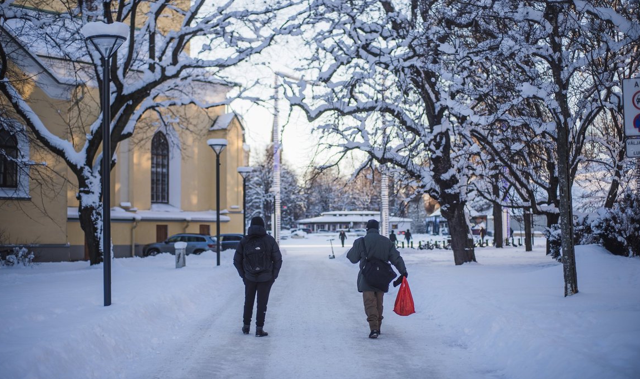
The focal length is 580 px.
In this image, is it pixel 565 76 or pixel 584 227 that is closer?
pixel 565 76

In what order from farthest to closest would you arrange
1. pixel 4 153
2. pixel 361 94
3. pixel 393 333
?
pixel 361 94 → pixel 4 153 → pixel 393 333

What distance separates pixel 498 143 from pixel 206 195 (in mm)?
28417

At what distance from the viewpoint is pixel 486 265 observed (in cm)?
2151

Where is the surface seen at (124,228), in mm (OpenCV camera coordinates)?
(-12807, 2573, 38253)

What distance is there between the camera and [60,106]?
1256 inches

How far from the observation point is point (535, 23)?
11.7 metres

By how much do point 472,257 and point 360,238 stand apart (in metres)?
14.2

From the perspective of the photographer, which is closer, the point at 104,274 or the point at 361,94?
the point at 104,274

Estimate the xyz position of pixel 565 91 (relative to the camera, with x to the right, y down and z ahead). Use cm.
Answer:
(463, -185, 1096)

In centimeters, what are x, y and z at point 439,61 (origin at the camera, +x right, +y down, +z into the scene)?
(353, -378, 1717)

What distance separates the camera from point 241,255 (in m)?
9.32

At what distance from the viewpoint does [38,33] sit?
16.6 metres

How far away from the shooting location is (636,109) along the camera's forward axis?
703 centimetres

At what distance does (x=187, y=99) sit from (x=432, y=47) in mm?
10284

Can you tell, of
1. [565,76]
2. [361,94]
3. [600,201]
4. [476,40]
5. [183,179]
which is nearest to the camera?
[565,76]

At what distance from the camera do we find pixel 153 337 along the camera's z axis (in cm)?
898

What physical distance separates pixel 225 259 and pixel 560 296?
19929 millimetres

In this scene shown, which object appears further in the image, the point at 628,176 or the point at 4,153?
the point at 628,176

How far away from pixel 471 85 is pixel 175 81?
11.5 meters

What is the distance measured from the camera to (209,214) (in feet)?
143

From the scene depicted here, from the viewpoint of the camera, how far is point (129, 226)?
3856 centimetres

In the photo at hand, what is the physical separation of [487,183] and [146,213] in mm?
24377
